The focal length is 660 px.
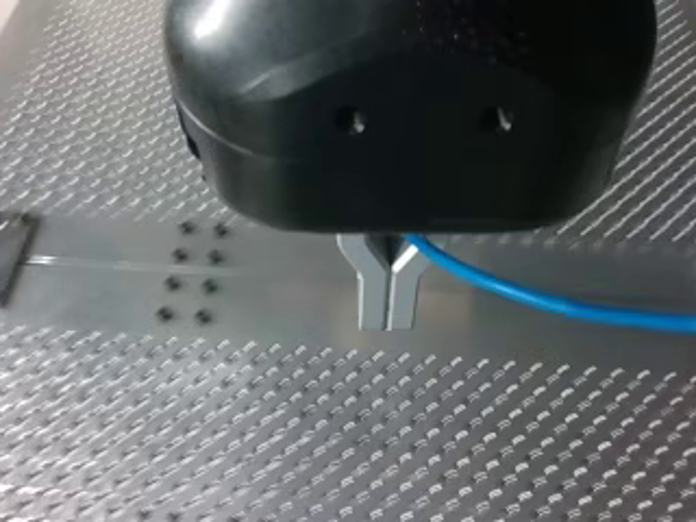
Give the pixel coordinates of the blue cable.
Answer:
(575, 314)

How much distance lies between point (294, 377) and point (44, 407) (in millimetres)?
182

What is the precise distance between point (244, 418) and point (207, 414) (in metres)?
0.027

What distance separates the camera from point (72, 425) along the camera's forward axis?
466mm

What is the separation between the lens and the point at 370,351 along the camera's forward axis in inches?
19.98

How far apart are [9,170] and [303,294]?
12.10 inches

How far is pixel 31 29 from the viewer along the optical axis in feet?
2.430

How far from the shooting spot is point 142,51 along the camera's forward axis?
0.723m

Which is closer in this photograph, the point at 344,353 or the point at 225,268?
the point at 344,353

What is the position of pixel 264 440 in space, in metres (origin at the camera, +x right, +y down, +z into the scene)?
(-0.059, 0.127, 0.462)

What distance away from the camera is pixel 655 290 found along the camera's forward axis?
0.549 metres

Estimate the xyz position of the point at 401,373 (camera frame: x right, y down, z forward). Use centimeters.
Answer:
(4.0, 8.5, 49.7)

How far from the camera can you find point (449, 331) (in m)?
0.520

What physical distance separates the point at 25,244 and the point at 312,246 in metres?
0.244

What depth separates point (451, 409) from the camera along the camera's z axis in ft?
1.577

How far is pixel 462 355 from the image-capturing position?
0.507 meters

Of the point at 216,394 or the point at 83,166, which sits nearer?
the point at 216,394

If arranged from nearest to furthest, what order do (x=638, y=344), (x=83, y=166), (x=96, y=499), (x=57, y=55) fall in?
(x=96, y=499), (x=638, y=344), (x=83, y=166), (x=57, y=55)
